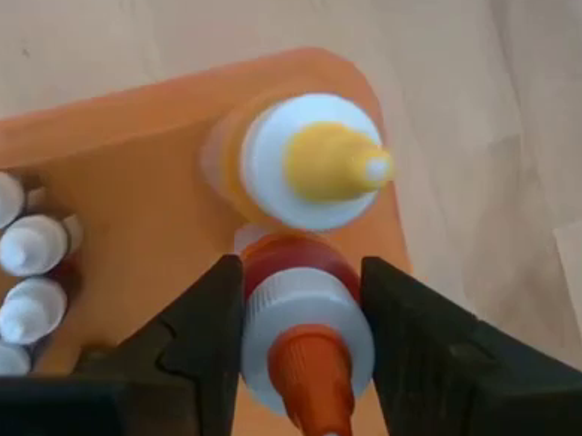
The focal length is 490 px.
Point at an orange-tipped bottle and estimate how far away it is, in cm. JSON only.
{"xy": [306, 342], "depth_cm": 8.4}
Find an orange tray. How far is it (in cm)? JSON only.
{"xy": [111, 145], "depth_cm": 17.7}
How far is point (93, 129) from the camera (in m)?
0.175
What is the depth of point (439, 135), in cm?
19.9
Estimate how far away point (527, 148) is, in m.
0.207
